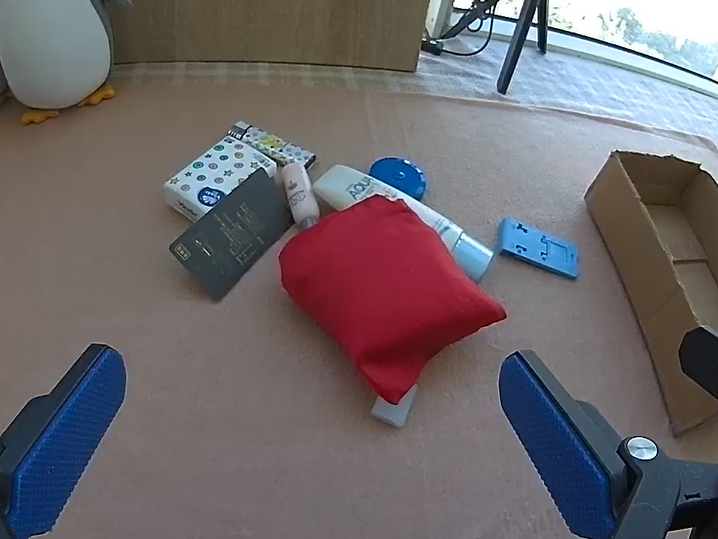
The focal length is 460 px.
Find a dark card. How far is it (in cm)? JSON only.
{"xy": [231, 242], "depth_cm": 31.2}
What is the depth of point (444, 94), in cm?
49.0
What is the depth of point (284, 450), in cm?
23.5
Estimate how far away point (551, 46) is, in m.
0.62
